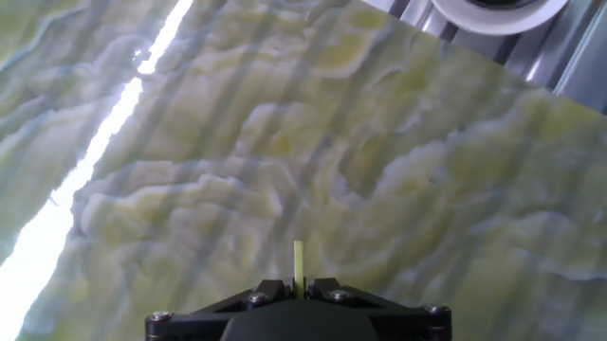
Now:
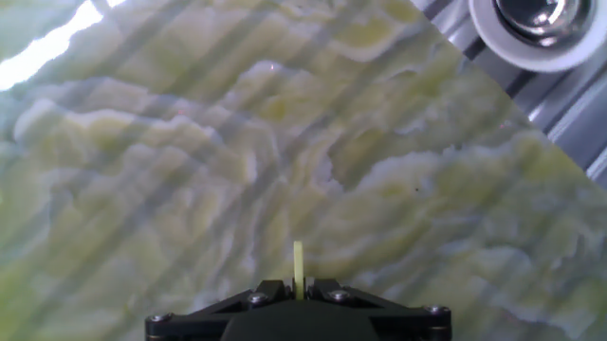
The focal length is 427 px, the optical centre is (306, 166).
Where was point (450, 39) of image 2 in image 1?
[424, 28]
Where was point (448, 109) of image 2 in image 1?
[441, 95]
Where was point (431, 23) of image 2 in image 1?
[400, 19]
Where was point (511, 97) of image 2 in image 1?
[502, 64]
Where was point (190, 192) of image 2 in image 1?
[229, 238]
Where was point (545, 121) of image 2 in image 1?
[547, 76]
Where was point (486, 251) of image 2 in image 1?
[518, 220]
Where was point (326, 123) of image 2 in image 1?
[329, 143]
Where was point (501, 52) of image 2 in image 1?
[474, 27]
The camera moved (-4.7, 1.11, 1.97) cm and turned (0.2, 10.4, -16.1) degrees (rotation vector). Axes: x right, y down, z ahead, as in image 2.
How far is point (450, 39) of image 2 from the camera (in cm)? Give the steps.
In image 1: (424, 28)
Lens distortion: small
Corrected for the turn = (424, 28) rotated by (-0.2, -10.4, 16.1) degrees = (376, 61)
Disparity in x = 376 - 450 = -74 px
Pixels from centre = 376 - 306 = 70 px
Depth = (focal length · move right - pixels from centre · move ahead) / disparity = (427 · (-4.7) - 70 · 1.97) / (-74) = (-2006.9 - 137.9) / (-74) = -2144.8 / (-74) = 29.0 cm
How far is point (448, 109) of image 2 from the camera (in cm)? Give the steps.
In image 1: (441, 95)
Lens distortion: small
Corrected for the turn = (441, 95) rotated by (-0.2, -10.4, 16.1) degrees = (374, 127)
Disparity in x = 374 - 448 = -74 px
Pixels from centre = 374 - 306 = 68 px
Depth = (focal length · move right - pixels from centre · move ahead) / disparity = (427 · (-4.7) - 68 · 1.97) / (-74) = (-2006.9 - 133.96) / (-74) = -2140.86 / (-74) = 28.9 cm
